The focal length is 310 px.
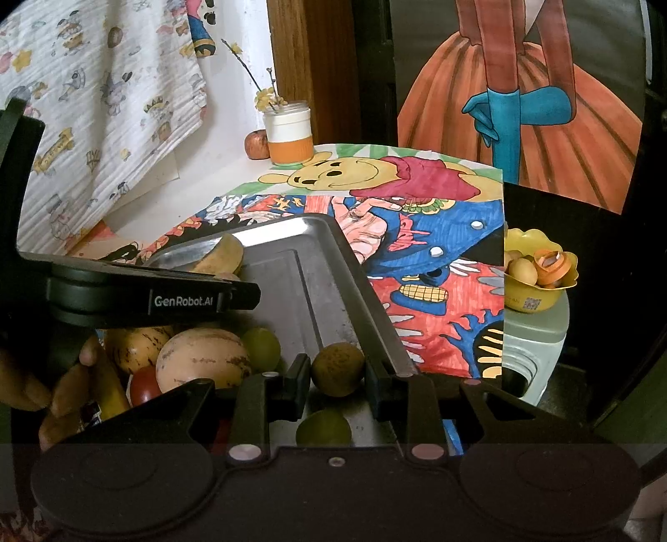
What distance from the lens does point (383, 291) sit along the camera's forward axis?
23.2 cm

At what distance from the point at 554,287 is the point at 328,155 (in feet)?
1.588

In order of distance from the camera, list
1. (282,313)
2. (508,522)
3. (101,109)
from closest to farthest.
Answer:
(508,522) → (282,313) → (101,109)

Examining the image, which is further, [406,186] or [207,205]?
[207,205]

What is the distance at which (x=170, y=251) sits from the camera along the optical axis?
0.948 ft

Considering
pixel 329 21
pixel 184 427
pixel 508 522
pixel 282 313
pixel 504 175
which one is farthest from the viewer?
pixel 504 175

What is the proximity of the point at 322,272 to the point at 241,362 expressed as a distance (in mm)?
122

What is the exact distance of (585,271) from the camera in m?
0.628

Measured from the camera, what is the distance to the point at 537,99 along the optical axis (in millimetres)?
467

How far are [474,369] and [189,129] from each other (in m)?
0.520

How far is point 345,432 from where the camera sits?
0.425 ft

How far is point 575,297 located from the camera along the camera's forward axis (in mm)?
682

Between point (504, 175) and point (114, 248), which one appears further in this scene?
point (504, 175)

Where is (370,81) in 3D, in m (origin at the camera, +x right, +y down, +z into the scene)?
(0.082, -0.497, 0.630)

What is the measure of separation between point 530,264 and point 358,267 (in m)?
0.438

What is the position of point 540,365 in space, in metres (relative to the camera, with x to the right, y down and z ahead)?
(0.430, 0.164, 0.541)

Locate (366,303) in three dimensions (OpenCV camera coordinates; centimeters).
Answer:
(1.9, 1.0, 19.8)

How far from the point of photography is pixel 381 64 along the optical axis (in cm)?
58.9

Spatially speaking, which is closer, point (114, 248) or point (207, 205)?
point (114, 248)

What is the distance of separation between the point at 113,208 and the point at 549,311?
31.43 inches

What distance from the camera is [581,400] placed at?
70.8 centimetres

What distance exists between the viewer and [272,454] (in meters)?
0.055

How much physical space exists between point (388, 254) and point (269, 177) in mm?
292
